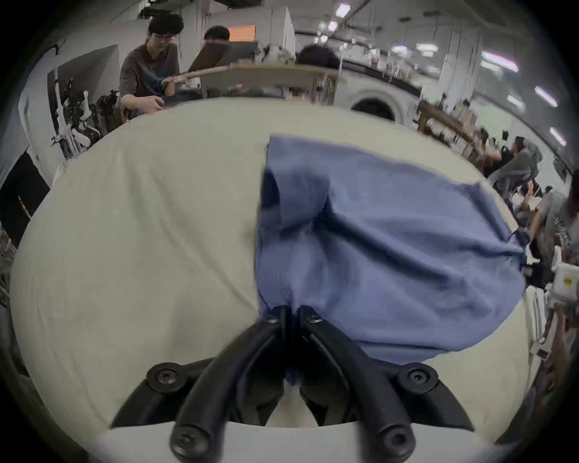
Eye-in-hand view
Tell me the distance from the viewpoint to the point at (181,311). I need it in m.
0.099 meters
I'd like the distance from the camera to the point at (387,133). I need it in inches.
17.9 inches
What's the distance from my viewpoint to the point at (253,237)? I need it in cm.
14.7 centimeters
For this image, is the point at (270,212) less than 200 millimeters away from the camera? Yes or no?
yes
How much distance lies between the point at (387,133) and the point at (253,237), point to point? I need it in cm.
58.0 centimeters
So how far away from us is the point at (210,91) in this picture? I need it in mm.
871 millimeters
